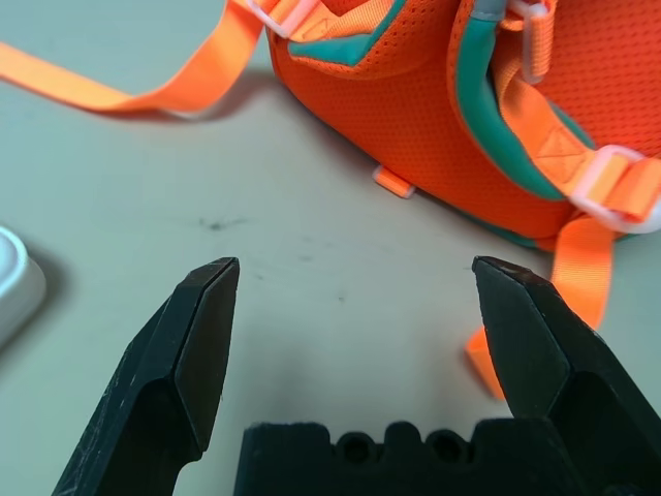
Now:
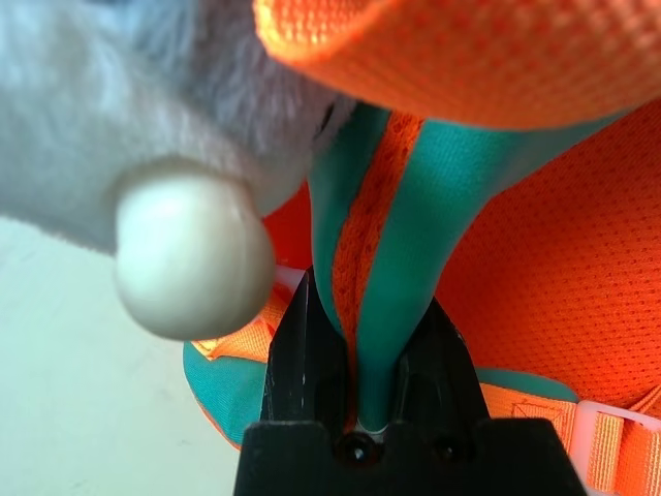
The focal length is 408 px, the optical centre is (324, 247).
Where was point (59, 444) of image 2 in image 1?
out of view
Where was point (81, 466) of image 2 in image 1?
out of view
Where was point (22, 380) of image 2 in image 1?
out of view
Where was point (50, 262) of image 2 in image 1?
out of view
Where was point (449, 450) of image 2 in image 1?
on the gripper
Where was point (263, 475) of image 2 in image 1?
on the gripper
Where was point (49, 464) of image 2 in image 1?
out of view
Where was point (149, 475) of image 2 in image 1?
out of view
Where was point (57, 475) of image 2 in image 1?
out of view
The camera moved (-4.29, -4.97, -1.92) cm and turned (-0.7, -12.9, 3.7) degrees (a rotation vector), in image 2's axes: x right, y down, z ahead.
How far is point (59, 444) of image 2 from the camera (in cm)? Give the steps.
In image 1: out of view, so can't triangulate
Estimated depth ≈ 19.6 cm
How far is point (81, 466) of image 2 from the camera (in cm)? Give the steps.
In image 1: out of view, so can't triangulate
Estimated depth ≈ 19.1 cm
